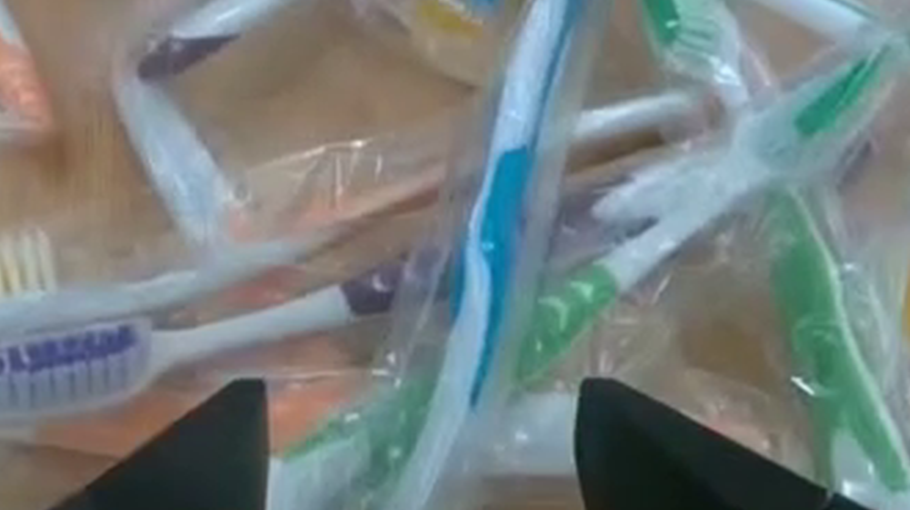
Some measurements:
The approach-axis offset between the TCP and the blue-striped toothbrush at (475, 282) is four centimetres.
